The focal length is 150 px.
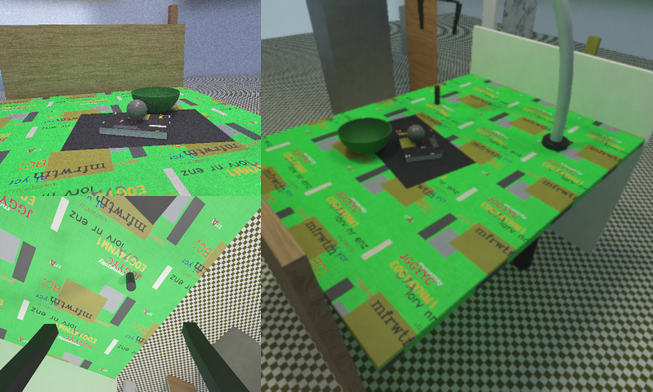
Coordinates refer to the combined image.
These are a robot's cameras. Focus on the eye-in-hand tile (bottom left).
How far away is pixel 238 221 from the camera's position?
0.364m

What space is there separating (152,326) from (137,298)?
0.114m

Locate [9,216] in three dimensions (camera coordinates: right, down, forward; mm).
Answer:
(-268, -171, 340)

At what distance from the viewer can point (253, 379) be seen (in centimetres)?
103.7

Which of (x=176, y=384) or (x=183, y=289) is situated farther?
(x=176, y=384)

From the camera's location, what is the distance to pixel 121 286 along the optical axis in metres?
0.424

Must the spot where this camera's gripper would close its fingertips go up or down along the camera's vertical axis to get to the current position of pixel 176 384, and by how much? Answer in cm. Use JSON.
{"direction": "down", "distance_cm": 87.0}

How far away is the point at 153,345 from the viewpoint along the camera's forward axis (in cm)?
141.1

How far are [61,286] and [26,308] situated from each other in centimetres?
13.0

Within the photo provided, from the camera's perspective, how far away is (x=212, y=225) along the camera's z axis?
36.6 centimetres

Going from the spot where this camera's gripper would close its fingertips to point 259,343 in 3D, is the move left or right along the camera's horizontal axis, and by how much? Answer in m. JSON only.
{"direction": "right", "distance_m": 1.233}

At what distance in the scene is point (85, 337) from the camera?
1.633 feet

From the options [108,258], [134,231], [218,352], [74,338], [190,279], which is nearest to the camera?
[134,231]

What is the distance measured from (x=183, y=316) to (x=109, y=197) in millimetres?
1134

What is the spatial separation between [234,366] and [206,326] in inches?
13.65

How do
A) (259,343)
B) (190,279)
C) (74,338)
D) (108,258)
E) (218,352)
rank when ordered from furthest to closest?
(259,343), (218,352), (74,338), (190,279), (108,258)

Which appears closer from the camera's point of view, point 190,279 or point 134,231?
point 134,231

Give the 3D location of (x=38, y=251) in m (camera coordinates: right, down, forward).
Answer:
(-0.225, -0.102, 0.375)

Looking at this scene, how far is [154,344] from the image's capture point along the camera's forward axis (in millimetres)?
1404

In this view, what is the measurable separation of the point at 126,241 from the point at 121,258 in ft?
0.140

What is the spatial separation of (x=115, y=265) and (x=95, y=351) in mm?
308

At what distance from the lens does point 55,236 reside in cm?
36.2

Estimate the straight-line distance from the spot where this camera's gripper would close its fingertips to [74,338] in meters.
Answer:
0.424

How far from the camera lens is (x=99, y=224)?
0.354m

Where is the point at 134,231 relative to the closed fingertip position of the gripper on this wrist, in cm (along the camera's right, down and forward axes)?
(1.9, -17.5, 23.5)

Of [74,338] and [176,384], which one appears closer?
[74,338]

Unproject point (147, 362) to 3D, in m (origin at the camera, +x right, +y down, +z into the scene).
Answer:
(0.166, 0.678, 1.508)
